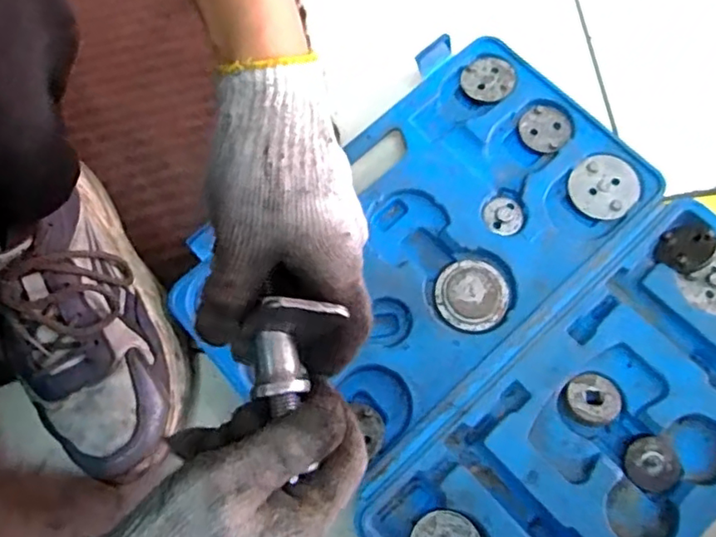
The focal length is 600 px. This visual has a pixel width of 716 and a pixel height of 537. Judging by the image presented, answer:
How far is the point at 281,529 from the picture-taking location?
0.882ft

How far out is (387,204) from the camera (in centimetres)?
46.6

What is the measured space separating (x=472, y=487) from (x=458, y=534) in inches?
1.26

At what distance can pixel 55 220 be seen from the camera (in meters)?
0.388

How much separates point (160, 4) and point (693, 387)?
0.540m

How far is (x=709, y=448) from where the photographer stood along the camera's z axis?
15.40 inches

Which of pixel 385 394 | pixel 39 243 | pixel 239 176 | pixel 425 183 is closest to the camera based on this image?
pixel 239 176

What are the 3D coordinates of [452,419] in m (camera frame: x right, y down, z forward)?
(0.064, 0.103, 0.405)

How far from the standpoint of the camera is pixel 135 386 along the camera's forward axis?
397mm

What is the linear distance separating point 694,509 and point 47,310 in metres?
0.426

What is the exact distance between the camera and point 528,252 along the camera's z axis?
17.36 inches

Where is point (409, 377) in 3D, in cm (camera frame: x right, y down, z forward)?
(3.6, 7.6, 41.5)

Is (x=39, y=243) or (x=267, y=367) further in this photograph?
(x=39, y=243)

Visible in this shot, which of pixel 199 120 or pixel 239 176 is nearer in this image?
pixel 239 176

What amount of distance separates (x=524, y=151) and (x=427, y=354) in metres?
0.189

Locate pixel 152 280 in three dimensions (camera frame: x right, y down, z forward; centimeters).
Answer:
(-15.7, 0.9, 45.7)

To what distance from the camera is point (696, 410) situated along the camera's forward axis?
0.393 m

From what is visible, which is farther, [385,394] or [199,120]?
[199,120]

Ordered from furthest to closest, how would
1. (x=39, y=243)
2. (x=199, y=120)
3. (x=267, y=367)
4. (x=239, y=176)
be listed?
(x=199, y=120) > (x=39, y=243) > (x=267, y=367) > (x=239, y=176)

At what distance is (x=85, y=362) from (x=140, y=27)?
324 millimetres

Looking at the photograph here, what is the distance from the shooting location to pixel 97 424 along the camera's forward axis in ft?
1.271

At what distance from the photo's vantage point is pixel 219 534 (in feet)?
0.837
